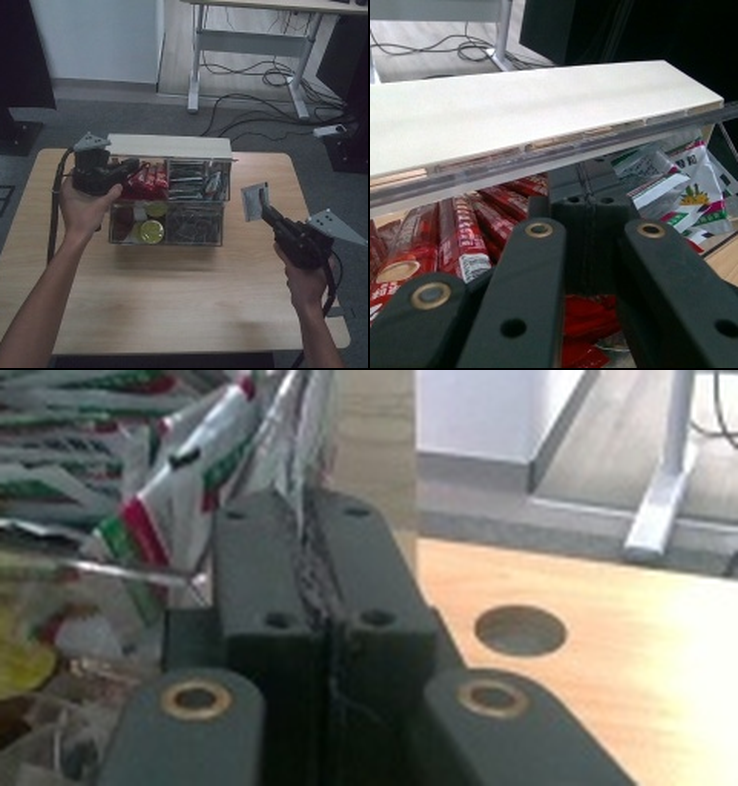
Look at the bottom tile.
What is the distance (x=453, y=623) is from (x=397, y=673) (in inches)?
17.44

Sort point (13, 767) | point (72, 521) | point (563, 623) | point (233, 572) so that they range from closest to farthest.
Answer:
point (233, 572) < point (72, 521) < point (13, 767) < point (563, 623)

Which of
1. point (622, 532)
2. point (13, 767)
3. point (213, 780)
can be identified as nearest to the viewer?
point (213, 780)

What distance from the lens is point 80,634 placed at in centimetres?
27.6

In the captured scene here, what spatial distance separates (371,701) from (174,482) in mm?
149

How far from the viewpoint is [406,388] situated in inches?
11.39

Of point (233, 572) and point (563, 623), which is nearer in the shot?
point (233, 572)

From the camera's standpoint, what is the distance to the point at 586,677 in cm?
47.5

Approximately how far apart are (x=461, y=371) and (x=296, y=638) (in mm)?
1901

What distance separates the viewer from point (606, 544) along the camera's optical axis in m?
1.816

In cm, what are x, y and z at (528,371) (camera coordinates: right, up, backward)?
(33.2, 44.3, -187.7)

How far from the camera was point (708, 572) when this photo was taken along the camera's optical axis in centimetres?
172.3

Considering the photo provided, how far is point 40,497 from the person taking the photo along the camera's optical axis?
0.759 feet

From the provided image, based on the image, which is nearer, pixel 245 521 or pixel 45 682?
pixel 245 521

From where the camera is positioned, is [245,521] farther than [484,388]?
No

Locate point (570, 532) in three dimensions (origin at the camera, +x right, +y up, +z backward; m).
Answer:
(0.406, 0.097, -1.855)

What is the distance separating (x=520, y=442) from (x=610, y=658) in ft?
4.993

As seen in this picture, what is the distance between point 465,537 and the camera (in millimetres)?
1826

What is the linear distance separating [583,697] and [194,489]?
0.975 feet

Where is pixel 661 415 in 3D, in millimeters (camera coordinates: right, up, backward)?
(723, 416, -2279)

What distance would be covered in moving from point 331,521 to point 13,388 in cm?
21.2

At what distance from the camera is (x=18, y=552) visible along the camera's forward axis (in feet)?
0.696

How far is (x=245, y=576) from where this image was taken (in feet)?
0.291
